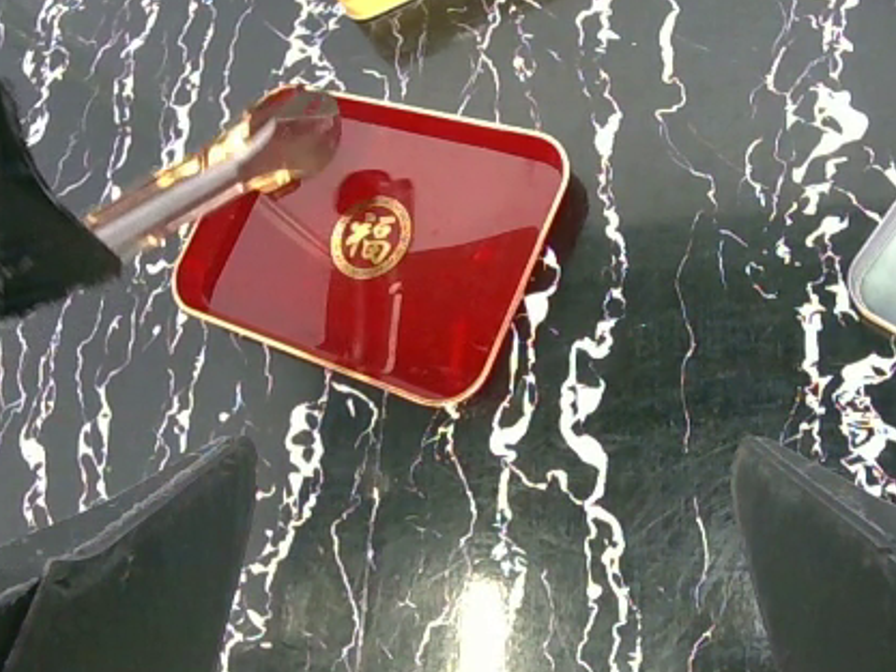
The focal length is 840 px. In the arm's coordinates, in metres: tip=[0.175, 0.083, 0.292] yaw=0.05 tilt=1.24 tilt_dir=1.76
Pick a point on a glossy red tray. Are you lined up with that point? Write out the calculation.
Glossy red tray: pixel (385, 271)
Spot straight below the gripper: (716, 576)
Gap right in the image ≈ -0.179 m
Gap up in the image ≈ 0.185 m
Image right, in the arm's axes = (cos(yaw), sin(yaw)) = (cos(0.05), sin(0.05)) = (0.999, 0.050)
Image up, in the arm's axes = (-sin(yaw), cos(yaw)) = (-0.050, 0.999)
Move = gap right * image right + gap up * image up = -0.179 * (0.999, 0.050) + 0.185 * (-0.050, 0.999) = (-0.188, 0.176) m
Target = tip + move = (0.175, 0.083) + (-0.188, 0.176) = (-0.013, 0.259) m
Length of the move = sqrt((-0.188)^2 + 0.176^2) = 0.258 m
Lined up (within 0.02 m)? 0.258 >= 0.02, so no
